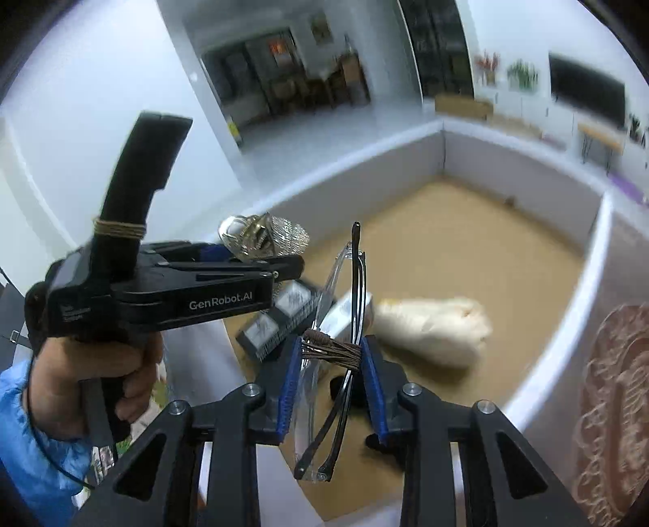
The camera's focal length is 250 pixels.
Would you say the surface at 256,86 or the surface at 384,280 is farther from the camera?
The surface at 256,86

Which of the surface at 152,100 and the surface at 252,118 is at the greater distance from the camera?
The surface at 252,118

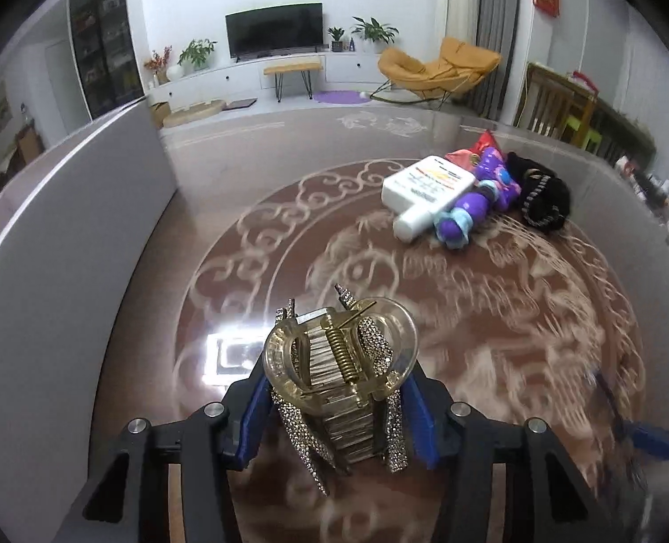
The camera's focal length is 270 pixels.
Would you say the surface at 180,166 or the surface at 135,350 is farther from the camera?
The surface at 180,166

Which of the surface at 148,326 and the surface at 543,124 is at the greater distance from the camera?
The surface at 543,124

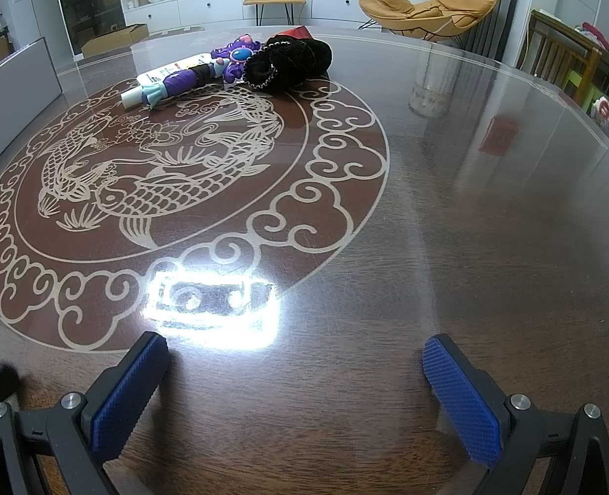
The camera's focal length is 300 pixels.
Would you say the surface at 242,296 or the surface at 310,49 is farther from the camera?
The surface at 310,49

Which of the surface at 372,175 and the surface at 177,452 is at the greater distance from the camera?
The surface at 372,175

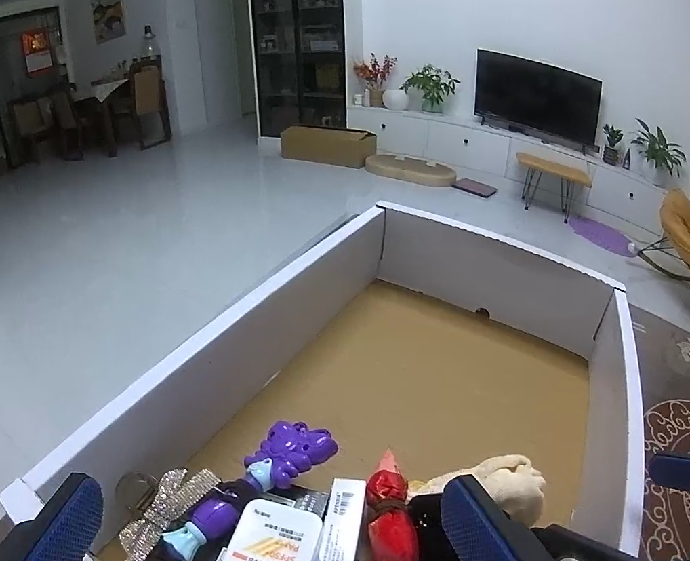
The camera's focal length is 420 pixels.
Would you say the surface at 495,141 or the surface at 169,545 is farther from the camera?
The surface at 495,141

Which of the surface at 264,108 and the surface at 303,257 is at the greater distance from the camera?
The surface at 264,108

